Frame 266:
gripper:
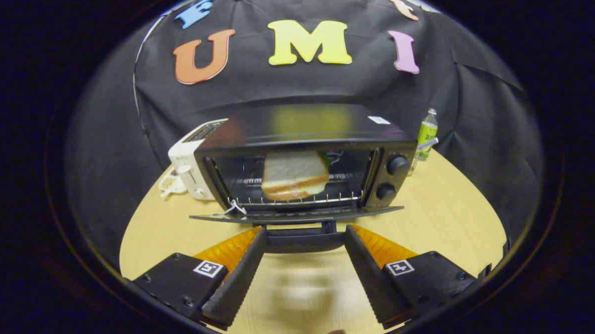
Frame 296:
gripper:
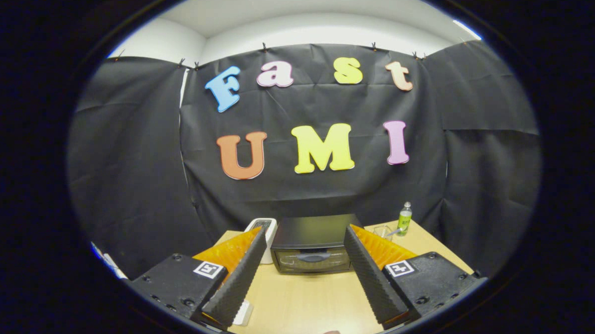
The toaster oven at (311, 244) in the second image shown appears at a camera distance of 0.444 m.
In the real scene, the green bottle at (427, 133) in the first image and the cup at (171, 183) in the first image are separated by 0.807 m, point to point.
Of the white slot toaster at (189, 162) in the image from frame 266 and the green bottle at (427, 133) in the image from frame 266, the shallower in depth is the white slot toaster.
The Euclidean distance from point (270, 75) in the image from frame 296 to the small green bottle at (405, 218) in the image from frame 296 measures 1.190 m.
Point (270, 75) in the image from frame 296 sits 0.885 m from the camera.
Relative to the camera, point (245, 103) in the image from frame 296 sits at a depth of 0.908 m.
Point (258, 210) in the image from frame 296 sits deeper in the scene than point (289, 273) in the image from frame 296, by 0.448 m.
